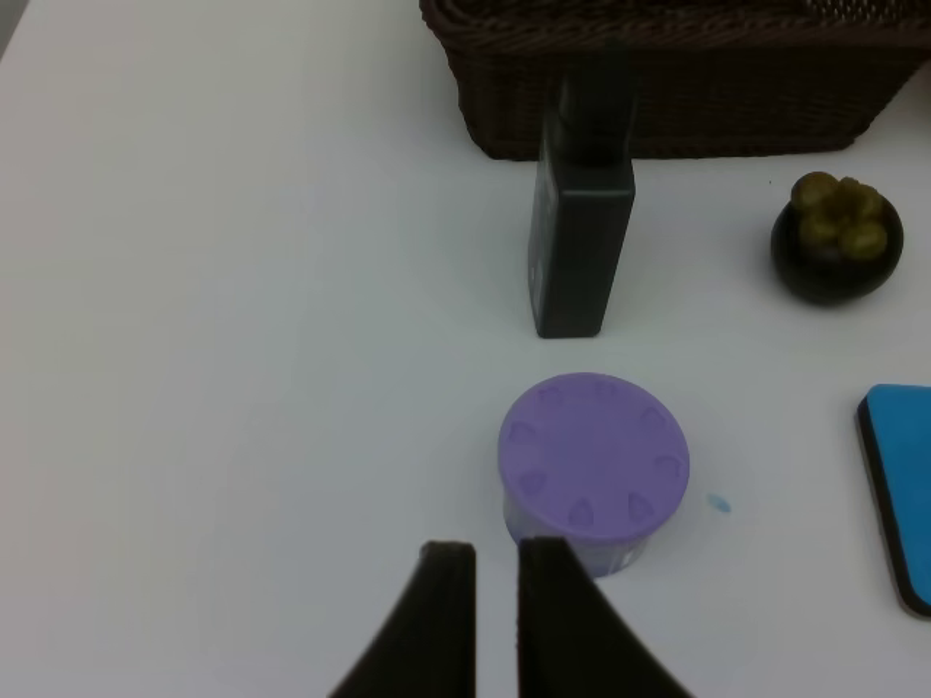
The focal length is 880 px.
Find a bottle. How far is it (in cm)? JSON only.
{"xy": [585, 231], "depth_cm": 38.3}
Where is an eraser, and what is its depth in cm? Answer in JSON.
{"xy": [899, 482], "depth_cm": 39.2}
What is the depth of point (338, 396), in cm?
42.6
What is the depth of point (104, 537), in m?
0.38
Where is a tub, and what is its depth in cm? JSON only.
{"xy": [594, 466], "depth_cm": 34.7}
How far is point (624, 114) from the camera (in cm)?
35.9
